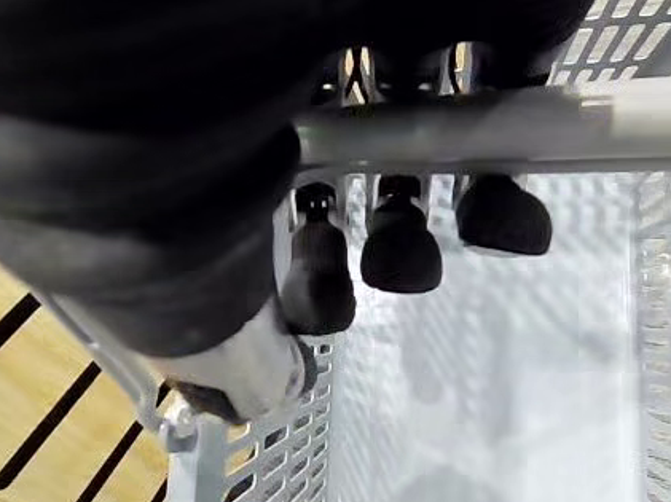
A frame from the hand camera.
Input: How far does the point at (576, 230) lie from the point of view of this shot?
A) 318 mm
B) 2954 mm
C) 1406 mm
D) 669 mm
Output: A
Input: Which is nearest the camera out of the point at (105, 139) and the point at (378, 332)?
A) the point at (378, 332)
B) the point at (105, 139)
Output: B
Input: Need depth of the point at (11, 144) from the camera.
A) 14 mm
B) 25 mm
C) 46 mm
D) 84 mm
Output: C
